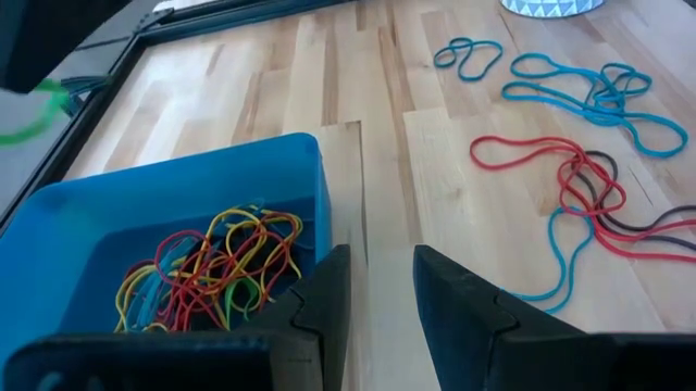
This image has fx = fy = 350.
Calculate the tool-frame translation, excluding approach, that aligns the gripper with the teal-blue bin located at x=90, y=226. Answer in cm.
Shift 25.6cm left and 8.1cm down.
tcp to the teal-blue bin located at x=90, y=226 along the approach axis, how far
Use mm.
Something like 202mm.
